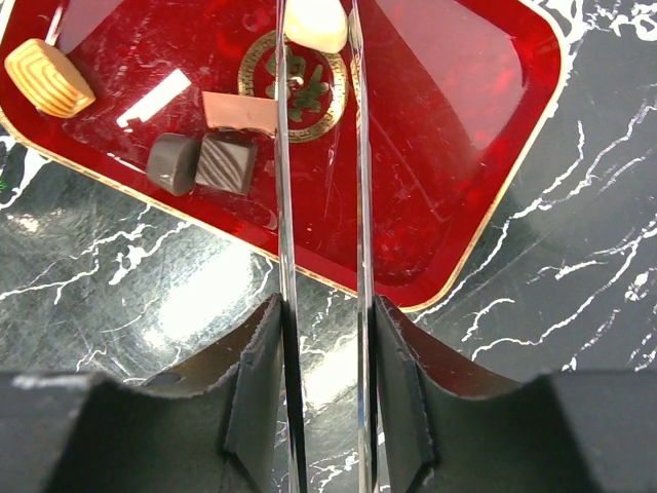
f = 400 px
Question: If this photo were rotated 90 degrees counterclockwise, would the red tray @ (x=464, y=72) end up nearer the bottom or top?
Answer: Top

Question: Does the red tray @ (x=464, y=72) come before or after the image centre in a left-to-right scan?
Answer: After

